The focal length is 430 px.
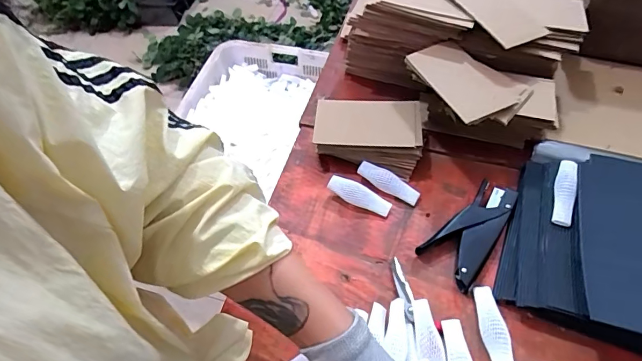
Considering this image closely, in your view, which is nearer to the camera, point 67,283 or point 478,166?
point 67,283

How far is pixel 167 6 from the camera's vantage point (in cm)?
230.9

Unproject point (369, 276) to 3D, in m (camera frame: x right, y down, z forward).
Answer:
(0.058, 0.115, 0.514)

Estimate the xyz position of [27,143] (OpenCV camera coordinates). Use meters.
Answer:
(-0.135, -0.017, 0.197)

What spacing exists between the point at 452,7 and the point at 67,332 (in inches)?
23.88

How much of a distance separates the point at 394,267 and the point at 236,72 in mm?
1312

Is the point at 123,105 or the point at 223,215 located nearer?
the point at 123,105

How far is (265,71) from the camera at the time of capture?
1663mm

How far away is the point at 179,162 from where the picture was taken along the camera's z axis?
294 millimetres

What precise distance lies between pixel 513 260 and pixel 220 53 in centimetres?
139.0

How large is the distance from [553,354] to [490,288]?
8.8 centimetres

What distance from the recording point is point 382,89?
732mm

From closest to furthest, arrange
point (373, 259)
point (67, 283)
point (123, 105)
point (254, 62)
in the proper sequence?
1. point (67, 283)
2. point (123, 105)
3. point (373, 259)
4. point (254, 62)

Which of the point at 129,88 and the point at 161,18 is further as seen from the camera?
the point at 161,18

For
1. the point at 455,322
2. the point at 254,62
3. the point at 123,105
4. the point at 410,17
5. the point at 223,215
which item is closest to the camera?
the point at 123,105

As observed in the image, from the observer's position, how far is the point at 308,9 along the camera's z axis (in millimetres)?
2443

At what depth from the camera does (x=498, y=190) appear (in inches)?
21.96

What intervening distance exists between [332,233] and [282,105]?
1.183 meters

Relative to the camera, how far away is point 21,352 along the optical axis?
186 mm

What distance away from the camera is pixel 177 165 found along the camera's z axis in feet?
0.962

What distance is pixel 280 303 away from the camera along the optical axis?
0.313 meters

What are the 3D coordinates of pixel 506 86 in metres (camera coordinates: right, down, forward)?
(0.250, -0.127, 0.578)

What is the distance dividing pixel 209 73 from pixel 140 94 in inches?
55.02
